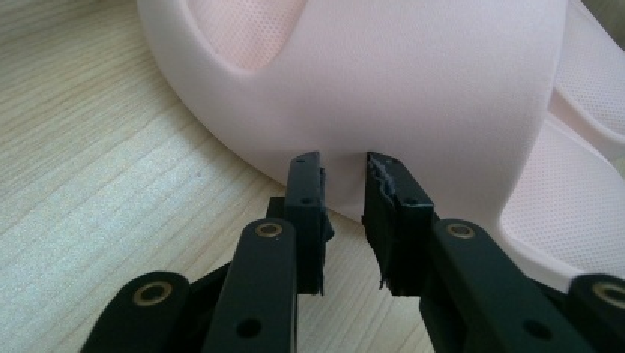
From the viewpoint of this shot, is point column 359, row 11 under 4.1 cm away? No
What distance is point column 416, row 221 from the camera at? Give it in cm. Around 7 cm.
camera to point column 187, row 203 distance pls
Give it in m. Roughly 0.12 m.
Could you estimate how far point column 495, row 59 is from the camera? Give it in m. The camera is 0.08 m from point column 495, row 59.
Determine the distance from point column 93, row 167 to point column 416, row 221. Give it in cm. My estimate is 11 cm.
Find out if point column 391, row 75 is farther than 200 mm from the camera No
